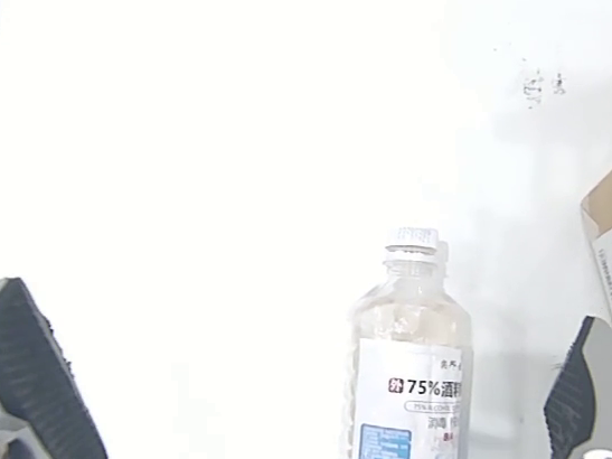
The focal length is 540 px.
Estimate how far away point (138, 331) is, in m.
0.372
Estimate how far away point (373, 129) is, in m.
0.343
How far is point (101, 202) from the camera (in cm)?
38.3
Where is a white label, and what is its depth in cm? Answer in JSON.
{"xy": [408, 387], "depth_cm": 26.8}
